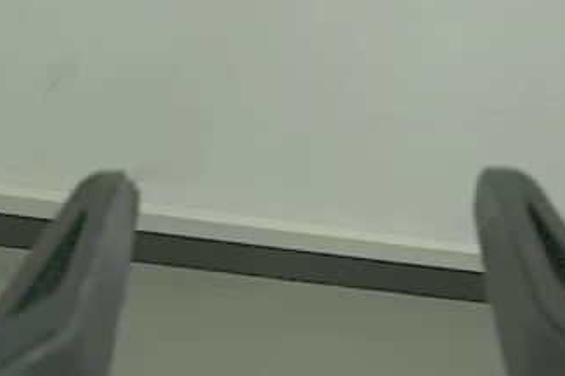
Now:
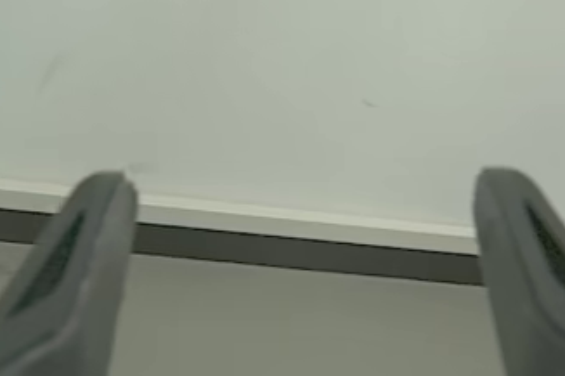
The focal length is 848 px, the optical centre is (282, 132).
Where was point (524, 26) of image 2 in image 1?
[529, 46]
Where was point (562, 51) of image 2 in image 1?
out of view
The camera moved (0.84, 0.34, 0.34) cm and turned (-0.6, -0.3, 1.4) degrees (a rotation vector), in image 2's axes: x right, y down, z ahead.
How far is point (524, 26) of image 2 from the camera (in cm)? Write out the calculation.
Same point in image 1: (529, 46)
Lens distortion: small
With the camera's turn undone = (529, 46) rotated by (0.6, 0.3, -1.4) degrees = (532, 31)
Disparity in x = 532 - 524 = 8 px, too small to triangulate
Estimated depth ≈ 73.2 cm
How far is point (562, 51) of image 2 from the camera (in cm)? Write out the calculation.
Same point in image 1: out of view, so can't triangulate
Estimated depth ≈ 74.7 cm
